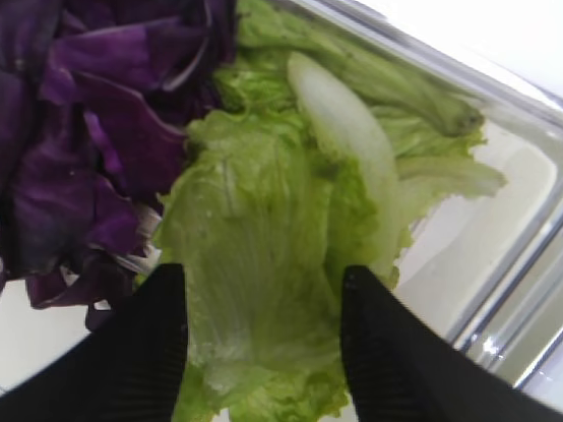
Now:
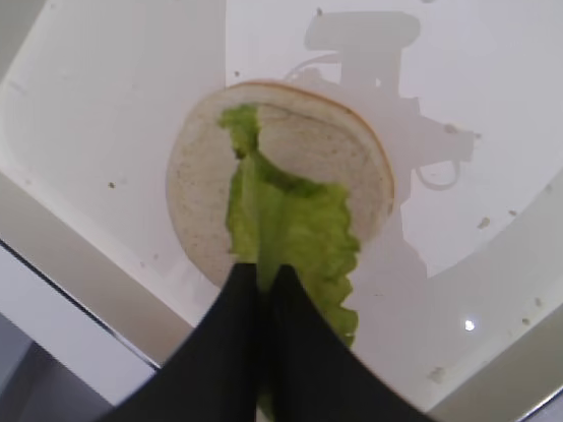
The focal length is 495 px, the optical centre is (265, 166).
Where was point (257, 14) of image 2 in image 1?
out of view
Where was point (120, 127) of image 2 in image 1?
out of view
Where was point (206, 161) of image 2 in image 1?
out of view
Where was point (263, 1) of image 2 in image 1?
out of view
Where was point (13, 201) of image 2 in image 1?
out of view
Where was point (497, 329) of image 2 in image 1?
out of view
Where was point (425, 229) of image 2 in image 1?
out of view
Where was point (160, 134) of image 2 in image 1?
out of view
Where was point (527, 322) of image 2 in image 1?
out of view
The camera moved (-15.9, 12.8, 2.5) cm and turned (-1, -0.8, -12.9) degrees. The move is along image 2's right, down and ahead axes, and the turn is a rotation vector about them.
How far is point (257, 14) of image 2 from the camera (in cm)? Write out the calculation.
Match in image 1: out of view, so can't triangulate
Estimated depth ≈ 18.9 cm
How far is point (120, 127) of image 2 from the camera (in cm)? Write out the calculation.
Match in image 1: out of view, so can't triangulate
Estimated depth ≈ 21.1 cm
